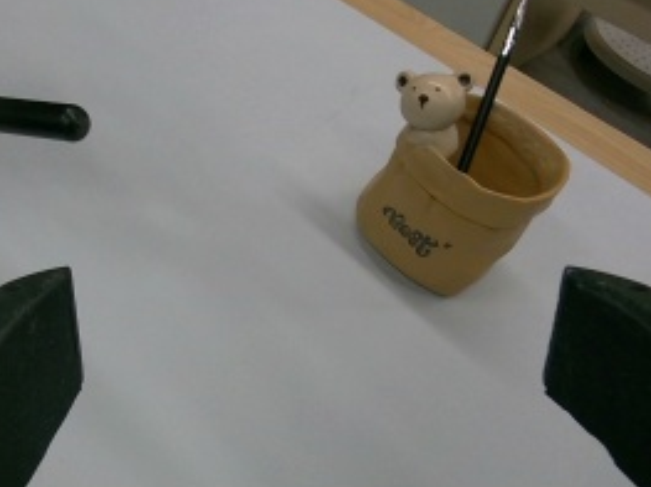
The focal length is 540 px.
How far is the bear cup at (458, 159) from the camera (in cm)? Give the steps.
Actual span ≈ 9.7 cm
Edge pixels: (382, 256), (502, 104)
Span in the image = √((502 - 382)² + (256 - 104)²) = 194 px
Depth = focal length × actual span / span in the image = 540 × 9.7 / 194 = 27.0 cm
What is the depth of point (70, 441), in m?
0.215
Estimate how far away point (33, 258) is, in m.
0.266
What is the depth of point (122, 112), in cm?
34.4
